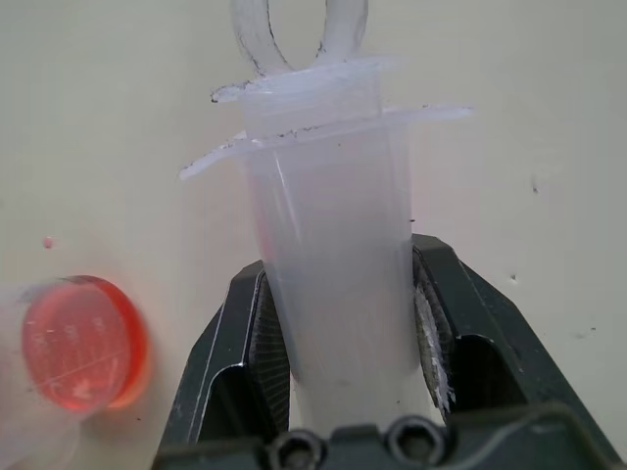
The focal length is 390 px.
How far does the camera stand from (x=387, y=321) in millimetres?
76

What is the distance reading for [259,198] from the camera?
0.237 ft

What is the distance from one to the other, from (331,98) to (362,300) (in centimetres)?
3.8

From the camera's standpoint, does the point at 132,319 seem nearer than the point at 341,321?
No

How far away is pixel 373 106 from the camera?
2.71 inches

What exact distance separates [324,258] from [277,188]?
0.015 meters

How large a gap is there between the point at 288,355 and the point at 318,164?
0.040m

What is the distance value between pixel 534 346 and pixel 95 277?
17.4cm

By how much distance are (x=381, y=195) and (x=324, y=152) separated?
0.013 metres

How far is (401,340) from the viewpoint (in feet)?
0.256

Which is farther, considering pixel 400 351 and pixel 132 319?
pixel 132 319

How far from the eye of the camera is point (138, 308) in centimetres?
17.3

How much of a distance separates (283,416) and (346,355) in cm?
1.7

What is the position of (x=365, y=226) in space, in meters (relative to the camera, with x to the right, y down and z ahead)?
(0.010, -0.002, 0.071)

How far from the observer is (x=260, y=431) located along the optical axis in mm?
65

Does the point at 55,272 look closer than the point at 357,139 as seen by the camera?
No

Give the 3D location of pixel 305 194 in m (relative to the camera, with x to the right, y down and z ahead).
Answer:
(-0.001, -0.007, 0.070)

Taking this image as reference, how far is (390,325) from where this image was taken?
0.252 feet

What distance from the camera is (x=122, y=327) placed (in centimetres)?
16.7

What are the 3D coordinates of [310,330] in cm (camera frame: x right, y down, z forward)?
(0.0, 1.9, 7.6)

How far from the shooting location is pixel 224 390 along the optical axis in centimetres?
6.1
